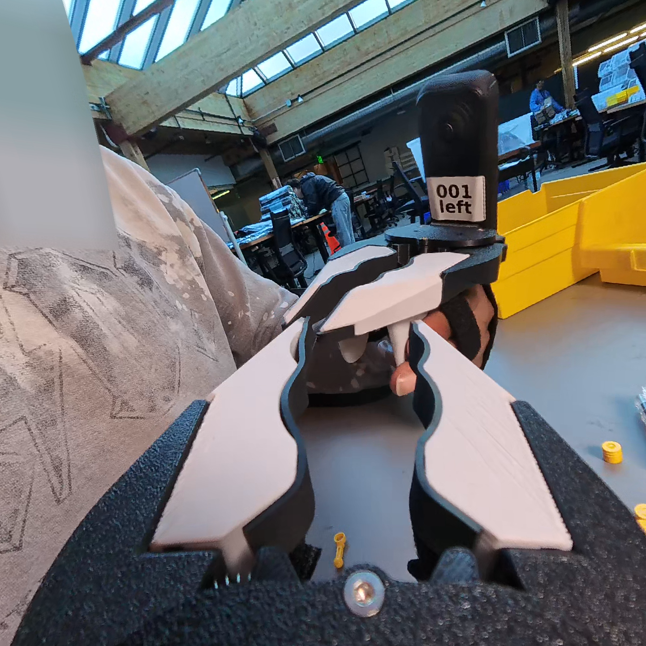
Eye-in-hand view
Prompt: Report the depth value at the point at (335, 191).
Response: 4364 millimeters from the camera.

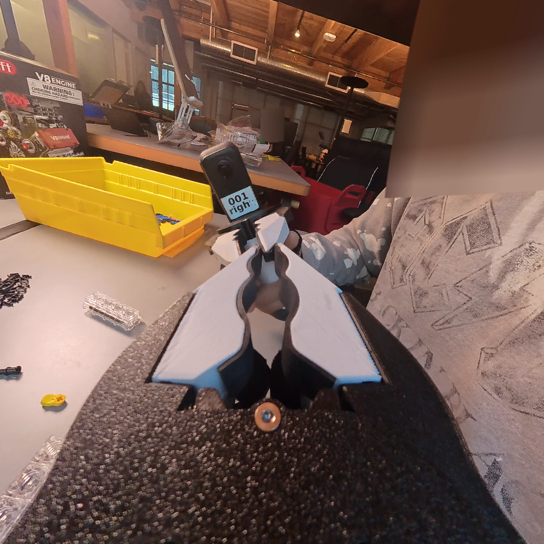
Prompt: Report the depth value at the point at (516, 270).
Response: 180 millimeters from the camera.

